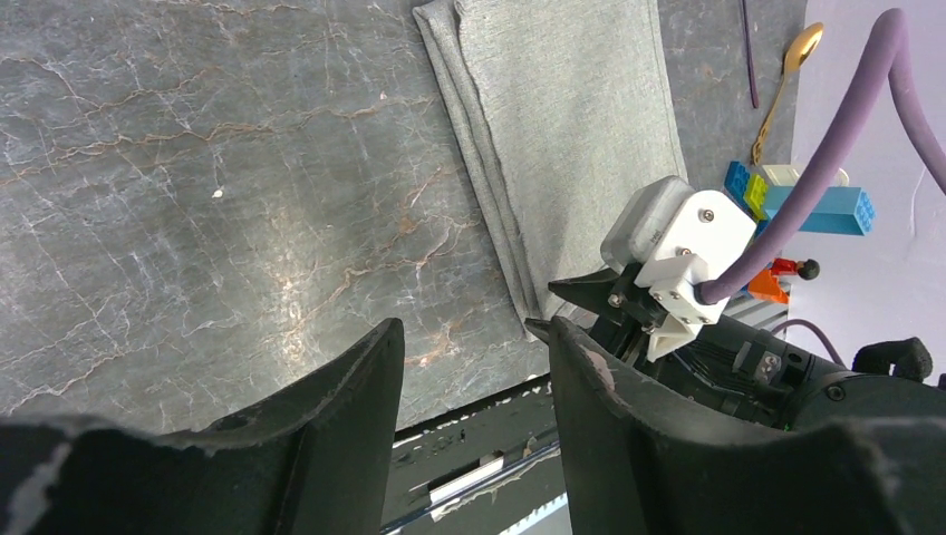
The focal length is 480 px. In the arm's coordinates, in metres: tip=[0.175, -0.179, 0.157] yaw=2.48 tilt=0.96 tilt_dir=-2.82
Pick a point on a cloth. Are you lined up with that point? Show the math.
Cloth: at (550, 69)
Going straight down, the gripper lands at: (306, 275)
Offset right in the image ~ 0.188 m
Offset up in the image ~ 0.139 m
Image right, in the arm's axes = (cos(yaw), sin(yaw)) = (cos(2.48), sin(2.48)) = (-0.789, 0.614)
Image up, in the arm's axes = (-sin(yaw), cos(yaw)) = (-0.614, -0.789)
Move = offset right * image right + offset up * image up = 0.188 * (-0.789, 0.614) + 0.139 * (-0.614, -0.789) = (-0.234, 0.006) m
Target = tip + move = (0.175, -0.179) + (-0.234, 0.006) = (-0.059, -0.173) m
Length of the move = sqrt((-0.234)**2 + 0.006**2) = 0.234 m
Lined up (within 0.02 m)? 0.234 >= 0.02, so no
